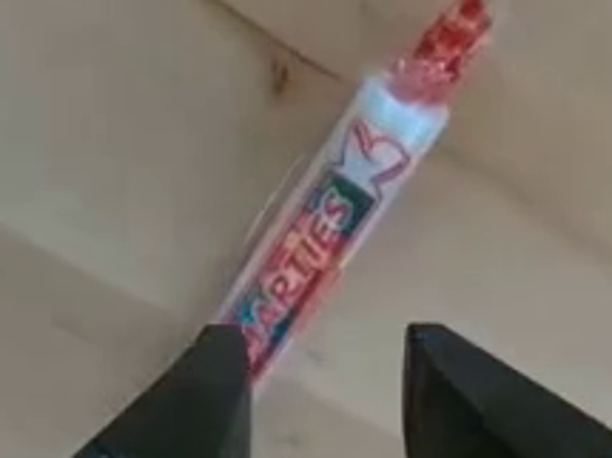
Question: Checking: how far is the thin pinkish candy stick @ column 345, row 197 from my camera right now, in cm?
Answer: 13.2 cm

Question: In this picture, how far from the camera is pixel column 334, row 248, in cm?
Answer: 13.4 cm

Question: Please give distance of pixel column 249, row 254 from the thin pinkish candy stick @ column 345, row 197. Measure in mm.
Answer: 18 mm

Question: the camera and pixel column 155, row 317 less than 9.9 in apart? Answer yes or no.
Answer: yes

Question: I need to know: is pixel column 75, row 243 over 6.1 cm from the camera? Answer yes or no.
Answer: yes

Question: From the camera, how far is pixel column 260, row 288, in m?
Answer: 0.138 m

